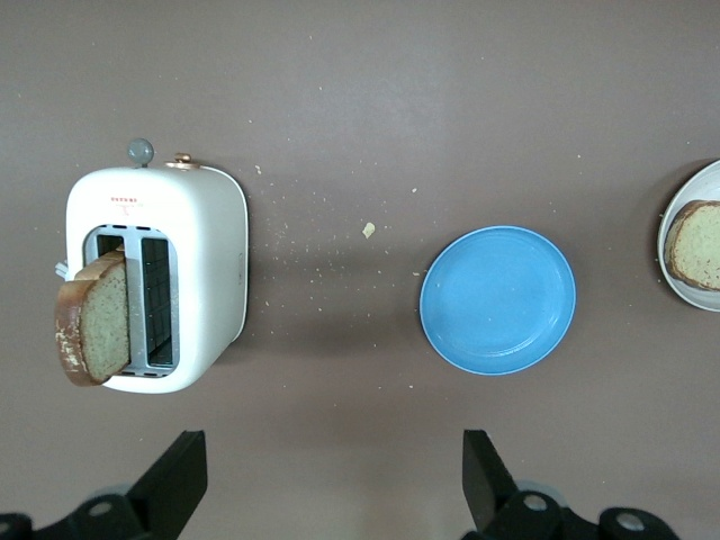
Need to move the gripper away from the white toaster — which way sideways should it go?
Right
In which horizontal direction must the blue plate at [498, 289] be translated to be centred in the frame?
Left
To move the slice at [91, 308] onto the spot where the blue plate at [498, 289] is, which way and how far in camera left/right, up/down and forward/back? Report lengths in inches.
15.9 inches right, 0.4 inches up, 8.0 inches forward
When the white toaster is moved to the slice, is the motion up or down in the image?
Down
